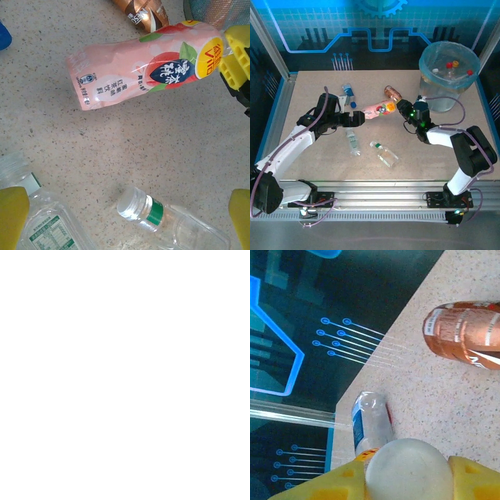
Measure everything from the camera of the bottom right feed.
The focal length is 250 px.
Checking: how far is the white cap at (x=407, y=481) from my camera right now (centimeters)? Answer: about 7.7 cm
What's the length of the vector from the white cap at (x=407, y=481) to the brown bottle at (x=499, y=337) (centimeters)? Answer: about 14.1 cm
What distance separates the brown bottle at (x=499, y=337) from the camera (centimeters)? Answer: about 17.4 cm
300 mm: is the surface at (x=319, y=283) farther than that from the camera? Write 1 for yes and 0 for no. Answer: 1
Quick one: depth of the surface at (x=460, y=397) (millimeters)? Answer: about 266 mm
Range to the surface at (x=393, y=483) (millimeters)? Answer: about 77 mm
